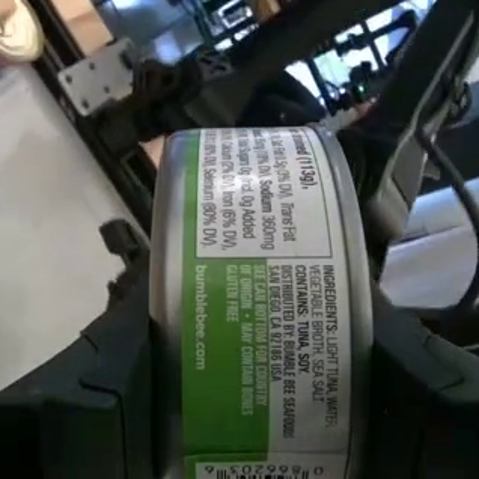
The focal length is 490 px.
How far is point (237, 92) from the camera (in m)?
0.469
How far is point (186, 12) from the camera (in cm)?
274.9
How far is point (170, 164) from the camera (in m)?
0.091
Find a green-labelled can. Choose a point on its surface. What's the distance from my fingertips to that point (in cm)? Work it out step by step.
Where the fingertips would meet: at (236, 298), depth ≈ 11.0 cm
Green-labelled can: at (258, 261), depth ≈ 7.8 cm
Ahead = object depth - fingertip depth = 7.8 - 11.0 = -3.2 cm
Right of the fingertips ≈ 0.1 cm
Down from the fingertips ≈ -1.1 cm
Distance = √(ahead² + right² + down²) = √((-3.2)² + 0.1² + (-1.1)²) = 3.4 cm
